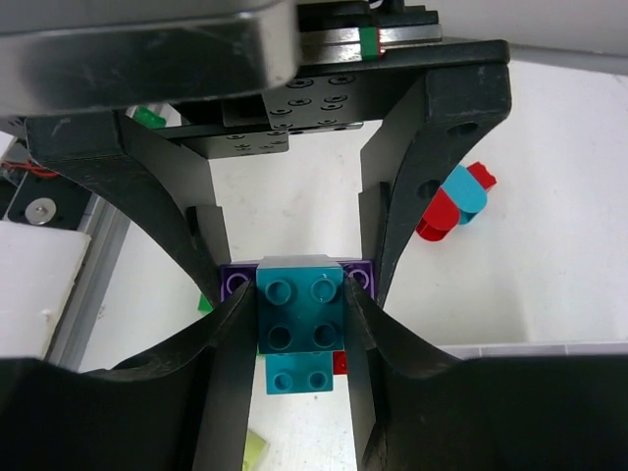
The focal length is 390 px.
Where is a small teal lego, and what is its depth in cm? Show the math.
Pixel: (292, 373)
Endpoints: (265, 374), (331, 371)
Size in the image = √((331 - 265)² + (374 - 371)²) = 66 px
Actual size ≈ 2.9 cm
Depth = focal length × actual size / size in the image = 390 × 2.9 / 66 = 17.1 cm
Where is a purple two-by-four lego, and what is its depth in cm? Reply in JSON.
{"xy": [234, 274], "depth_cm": 15.7}
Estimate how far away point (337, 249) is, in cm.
40.3
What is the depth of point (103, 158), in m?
0.09
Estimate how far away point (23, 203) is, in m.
0.40
